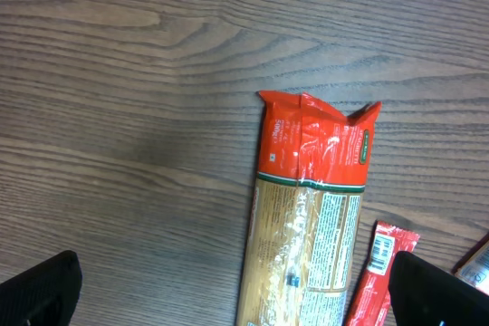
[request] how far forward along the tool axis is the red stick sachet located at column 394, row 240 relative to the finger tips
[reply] Approximately 0.120 m
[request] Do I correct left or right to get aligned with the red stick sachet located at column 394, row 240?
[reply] Right
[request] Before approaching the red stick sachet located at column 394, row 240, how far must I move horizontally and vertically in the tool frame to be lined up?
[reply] Right by 0.136 m / down by 0.092 m
